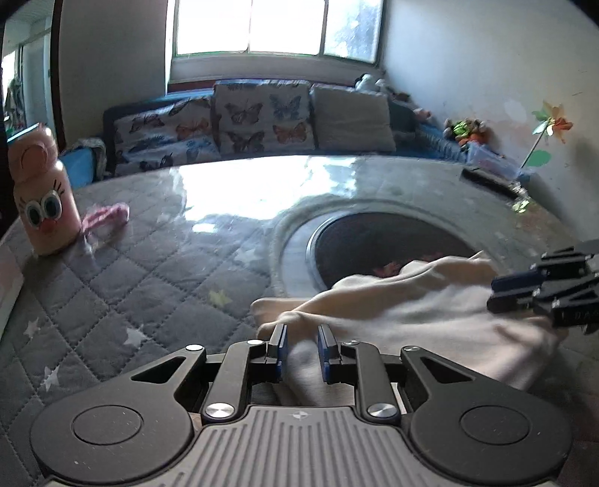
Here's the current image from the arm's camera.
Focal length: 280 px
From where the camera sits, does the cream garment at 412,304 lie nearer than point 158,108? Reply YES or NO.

YES

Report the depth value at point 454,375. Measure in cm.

7.5 cm

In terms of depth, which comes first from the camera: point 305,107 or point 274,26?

point 305,107

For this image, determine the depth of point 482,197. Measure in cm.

50.2 cm

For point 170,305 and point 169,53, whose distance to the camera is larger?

point 169,53

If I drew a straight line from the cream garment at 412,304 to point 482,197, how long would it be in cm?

44.8 cm

